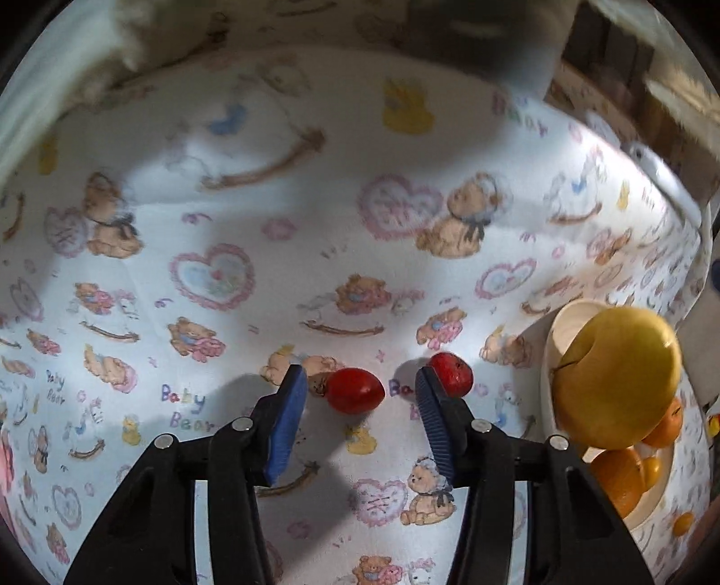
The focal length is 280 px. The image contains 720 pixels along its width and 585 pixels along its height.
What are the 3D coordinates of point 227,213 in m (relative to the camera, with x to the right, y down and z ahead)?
(-0.042, -0.028, 0.078)

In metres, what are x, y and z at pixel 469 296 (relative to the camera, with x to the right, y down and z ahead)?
(0.055, -0.002, 0.129)

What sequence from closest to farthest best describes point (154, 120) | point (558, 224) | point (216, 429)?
1. point (154, 120)
2. point (558, 224)
3. point (216, 429)

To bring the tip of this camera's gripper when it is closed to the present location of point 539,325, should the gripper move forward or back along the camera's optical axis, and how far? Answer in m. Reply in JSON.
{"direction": "forward", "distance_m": 0.042}

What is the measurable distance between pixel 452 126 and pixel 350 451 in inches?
5.59

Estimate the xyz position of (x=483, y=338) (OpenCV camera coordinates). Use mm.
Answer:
(81, 25, 164)

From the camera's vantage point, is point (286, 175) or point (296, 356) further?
point (296, 356)

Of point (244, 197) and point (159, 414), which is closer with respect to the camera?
point (244, 197)

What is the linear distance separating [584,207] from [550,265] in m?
0.039

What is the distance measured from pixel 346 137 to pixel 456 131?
0.109 feet

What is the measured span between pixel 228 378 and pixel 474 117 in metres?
0.160

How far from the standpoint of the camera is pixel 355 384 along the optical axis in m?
0.127

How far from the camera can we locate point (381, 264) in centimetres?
10.3

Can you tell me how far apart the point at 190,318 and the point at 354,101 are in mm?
109

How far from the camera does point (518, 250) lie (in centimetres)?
10.8

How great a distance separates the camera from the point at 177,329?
11.2 centimetres

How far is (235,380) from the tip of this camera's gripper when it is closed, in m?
0.067

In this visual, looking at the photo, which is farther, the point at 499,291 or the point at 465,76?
the point at 499,291

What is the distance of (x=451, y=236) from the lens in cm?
9.8

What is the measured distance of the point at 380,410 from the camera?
13.8 cm

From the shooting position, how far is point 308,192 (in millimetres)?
78

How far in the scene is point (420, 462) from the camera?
0.121 metres

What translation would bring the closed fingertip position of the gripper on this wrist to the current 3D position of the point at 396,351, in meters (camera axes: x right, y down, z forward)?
(0.021, -0.006, 0.021)

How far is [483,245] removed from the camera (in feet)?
0.338

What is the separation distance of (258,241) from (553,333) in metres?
0.181

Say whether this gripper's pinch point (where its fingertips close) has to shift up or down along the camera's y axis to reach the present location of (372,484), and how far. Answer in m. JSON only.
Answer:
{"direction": "down", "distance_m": 0.055}

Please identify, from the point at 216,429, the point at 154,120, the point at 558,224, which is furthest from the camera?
the point at 216,429
